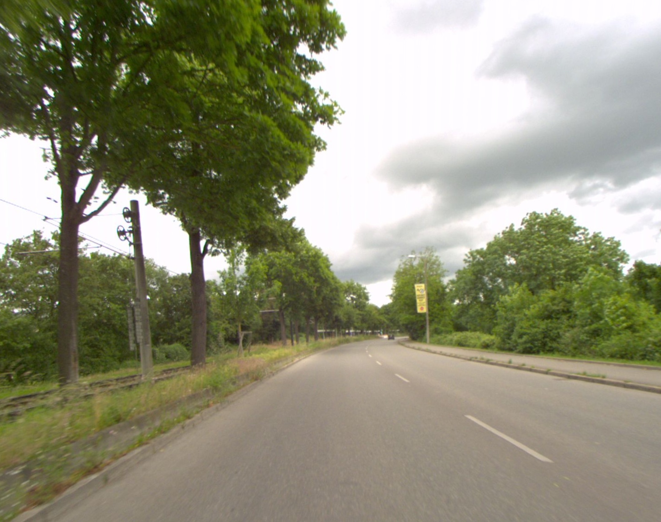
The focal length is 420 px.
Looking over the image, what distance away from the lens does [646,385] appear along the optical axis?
10.4 m

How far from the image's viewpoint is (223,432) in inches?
285

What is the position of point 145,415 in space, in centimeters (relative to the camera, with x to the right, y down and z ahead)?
(-331, 274, 709)

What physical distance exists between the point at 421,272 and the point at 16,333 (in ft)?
161

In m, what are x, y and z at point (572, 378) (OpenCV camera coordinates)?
(7.52, 3.63, 12.62)

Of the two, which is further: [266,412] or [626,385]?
[626,385]

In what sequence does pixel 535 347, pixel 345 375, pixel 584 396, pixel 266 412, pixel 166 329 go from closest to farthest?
1. pixel 266 412
2. pixel 584 396
3. pixel 345 375
4. pixel 535 347
5. pixel 166 329

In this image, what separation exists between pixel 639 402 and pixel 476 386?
4443 millimetres

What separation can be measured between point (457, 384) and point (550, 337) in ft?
38.4

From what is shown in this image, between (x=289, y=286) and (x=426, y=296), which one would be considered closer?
(x=289, y=286)

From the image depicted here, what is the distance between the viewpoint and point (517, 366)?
1701cm

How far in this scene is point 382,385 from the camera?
1370 cm

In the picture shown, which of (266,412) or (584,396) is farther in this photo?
(584,396)

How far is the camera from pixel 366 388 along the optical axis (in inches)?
512

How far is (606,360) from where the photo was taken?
55.8 feet

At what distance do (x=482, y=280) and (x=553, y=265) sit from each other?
351 inches

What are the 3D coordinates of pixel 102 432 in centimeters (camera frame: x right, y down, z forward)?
(-321, 239, 551)

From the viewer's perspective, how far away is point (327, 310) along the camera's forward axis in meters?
52.7

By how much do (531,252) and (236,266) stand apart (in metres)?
34.0

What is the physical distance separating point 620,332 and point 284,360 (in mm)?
16388

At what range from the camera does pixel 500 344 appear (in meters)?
26.6

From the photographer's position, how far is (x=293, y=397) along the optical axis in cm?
1141

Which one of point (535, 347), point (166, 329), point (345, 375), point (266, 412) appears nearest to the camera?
point (266, 412)
